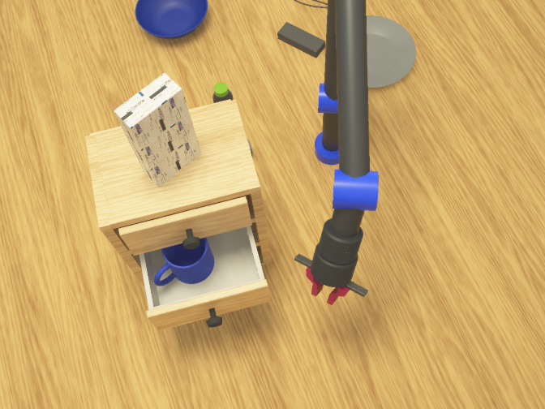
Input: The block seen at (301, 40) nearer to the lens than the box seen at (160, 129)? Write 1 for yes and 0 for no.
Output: 0
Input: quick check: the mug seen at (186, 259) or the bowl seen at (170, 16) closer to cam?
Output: The mug seen at (186, 259) and the bowl seen at (170, 16) differ in depth, and the closer of them is the mug.
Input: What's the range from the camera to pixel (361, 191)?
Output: Relative to the camera, pixel (361, 191) sits at a depth of 2.8 ft.
